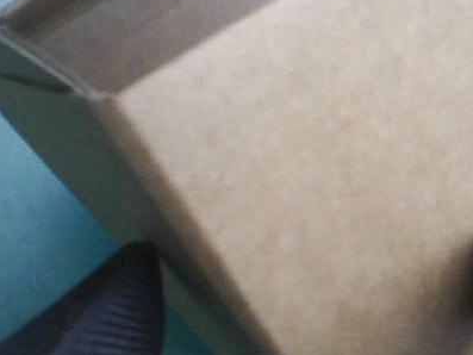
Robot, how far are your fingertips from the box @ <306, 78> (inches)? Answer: 1.9 inches
